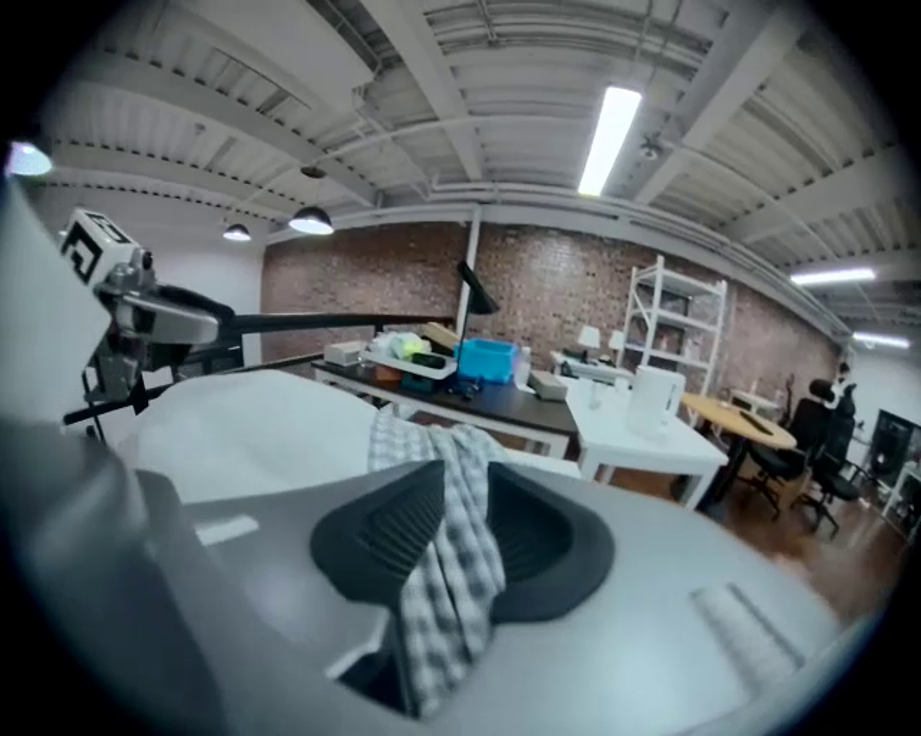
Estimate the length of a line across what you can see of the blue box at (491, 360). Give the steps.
True span ≈ 26.6 cm
Edges: (461, 356), (514, 364)
Apparent span = √((514 - 461)² + (364 - 356)²) = 54 px
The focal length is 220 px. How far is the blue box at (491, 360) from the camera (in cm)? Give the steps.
Distance from the camera = focal length × true span / apparent span = 220 × 26.6 / 54 = 108.4 cm
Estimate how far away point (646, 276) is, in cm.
196.0
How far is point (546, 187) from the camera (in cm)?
195.7
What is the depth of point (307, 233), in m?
3.732
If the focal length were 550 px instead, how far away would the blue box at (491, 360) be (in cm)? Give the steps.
Distance from the camera = focal length × true span / apparent span = 550 × 26.6 / 54 = 270.9 cm
